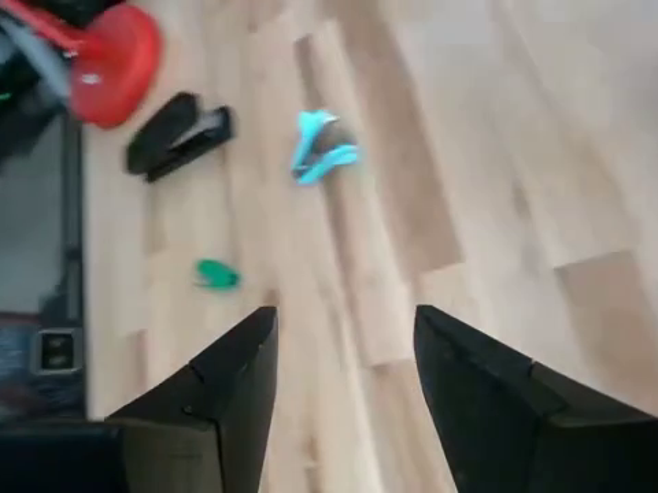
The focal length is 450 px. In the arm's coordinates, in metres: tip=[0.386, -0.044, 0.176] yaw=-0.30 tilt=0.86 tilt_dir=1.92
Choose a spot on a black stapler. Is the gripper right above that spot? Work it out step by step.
Black stapler: at (184, 132)
Going straight down, the gripper lands at: (513, 356)
Offset right in the image ≈ -0.241 m
Offset up in the image ≈ 0.200 m
Image right, in the arm's axes = (cos(yaw), sin(yaw)) = (cos(-0.30), sin(-0.30)) = (0.955, -0.296)
Image up, in the arm's axes = (-sin(yaw), cos(yaw)) = (0.296, 0.955)
Move = offset right × image right + offset up × image up = -0.241 × (0.955, -0.296) + 0.200 × (0.296, 0.955) = (-0.171, 0.262) m
New position = tip + move = (0.386, -0.044) + (-0.171, 0.262) = (0.215, 0.218) m
Length of the move = √((-0.171)² + 0.262²) = 0.313 m
Lined up (within 0.02 m)? 0.313 ≥ 0.02, so no
